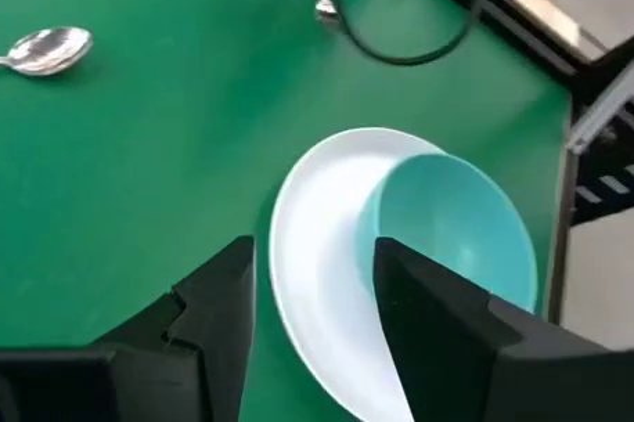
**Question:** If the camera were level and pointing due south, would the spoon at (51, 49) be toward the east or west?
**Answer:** East.

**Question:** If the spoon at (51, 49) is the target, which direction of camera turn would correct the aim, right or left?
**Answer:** Left.

